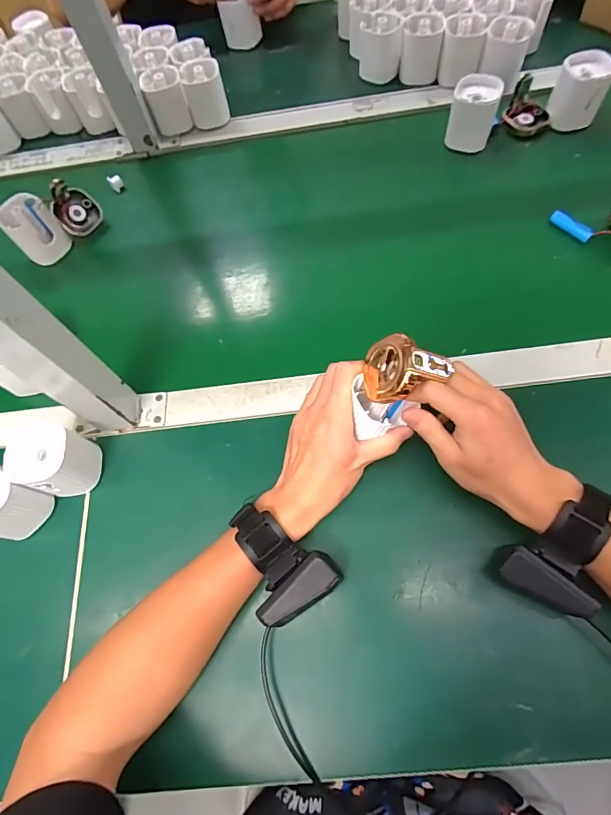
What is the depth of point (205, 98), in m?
0.586
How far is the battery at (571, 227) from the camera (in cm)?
48.7
